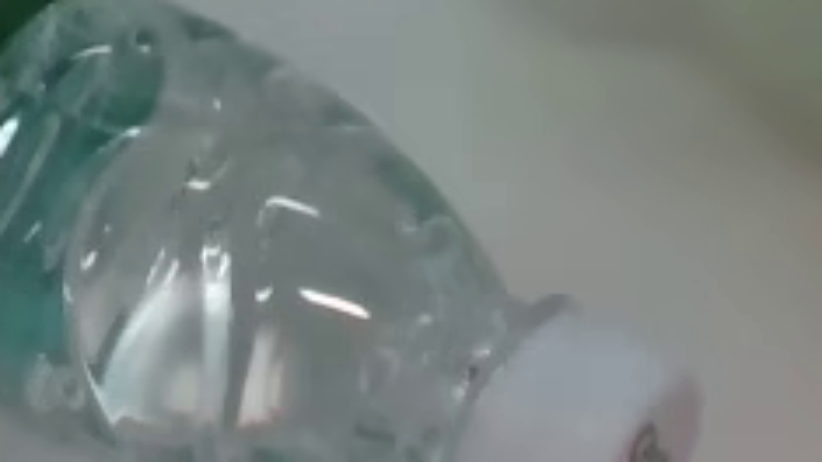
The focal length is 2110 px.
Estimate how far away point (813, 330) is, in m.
0.323
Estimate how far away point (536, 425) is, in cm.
25.2
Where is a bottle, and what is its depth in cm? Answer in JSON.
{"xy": [166, 246], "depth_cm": 27.6}
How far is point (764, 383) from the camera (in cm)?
31.4
